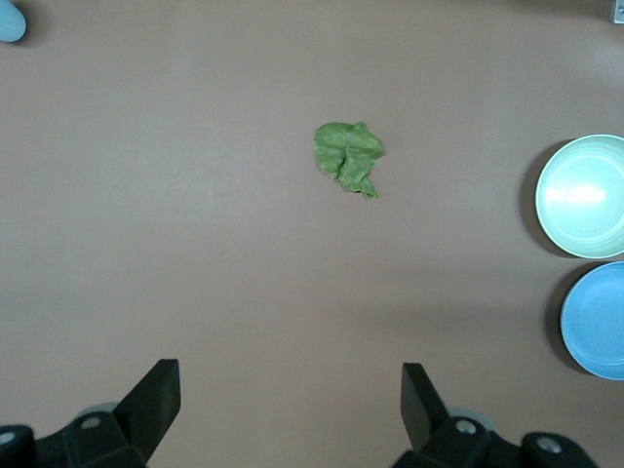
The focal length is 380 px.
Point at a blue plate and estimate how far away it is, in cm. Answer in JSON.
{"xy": [592, 316], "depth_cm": 62.6}
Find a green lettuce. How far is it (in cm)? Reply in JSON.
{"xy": [347, 150], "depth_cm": 61.2}
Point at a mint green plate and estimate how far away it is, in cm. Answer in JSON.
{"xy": [579, 194], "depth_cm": 61.8}
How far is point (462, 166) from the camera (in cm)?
62.7
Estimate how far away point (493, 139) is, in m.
0.624
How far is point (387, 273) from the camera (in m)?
0.637
